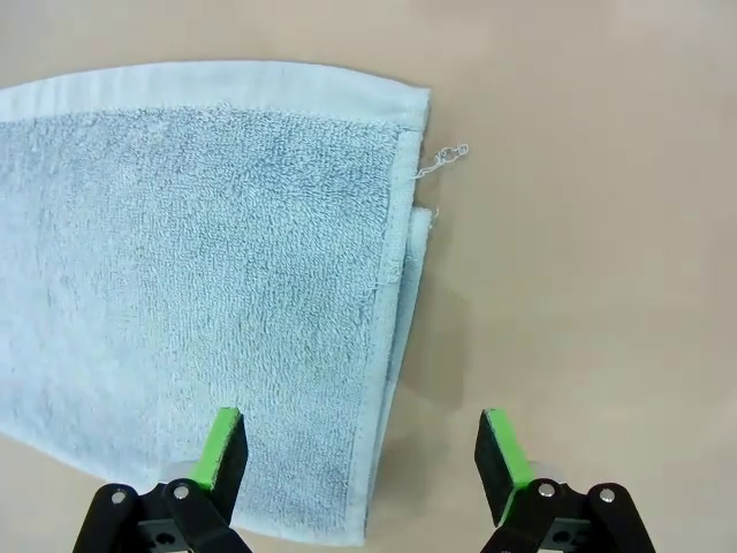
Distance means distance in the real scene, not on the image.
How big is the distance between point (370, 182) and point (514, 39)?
2.96 inches

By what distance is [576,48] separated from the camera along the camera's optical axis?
124 mm

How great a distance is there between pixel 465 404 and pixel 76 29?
0.789 feet

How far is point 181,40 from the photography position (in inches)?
5.15

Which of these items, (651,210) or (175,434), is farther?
(175,434)

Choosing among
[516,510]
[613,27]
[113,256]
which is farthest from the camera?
[113,256]

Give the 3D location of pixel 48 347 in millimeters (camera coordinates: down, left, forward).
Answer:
(32, 166, 168)

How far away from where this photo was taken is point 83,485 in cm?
19.4

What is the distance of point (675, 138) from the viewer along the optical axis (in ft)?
0.422

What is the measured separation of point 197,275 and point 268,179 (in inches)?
1.86

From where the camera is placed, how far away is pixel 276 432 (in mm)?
168

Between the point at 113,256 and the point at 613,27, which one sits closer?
the point at 613,27

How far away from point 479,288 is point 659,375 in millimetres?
98

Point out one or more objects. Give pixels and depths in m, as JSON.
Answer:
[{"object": "towel", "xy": [195, 265], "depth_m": 0.152}]

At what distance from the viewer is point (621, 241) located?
14.1 cm

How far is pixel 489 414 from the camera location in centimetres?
11.8

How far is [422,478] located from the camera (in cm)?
17.2

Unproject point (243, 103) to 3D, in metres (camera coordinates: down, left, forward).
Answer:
(-0.065, 0.046, 0.136)
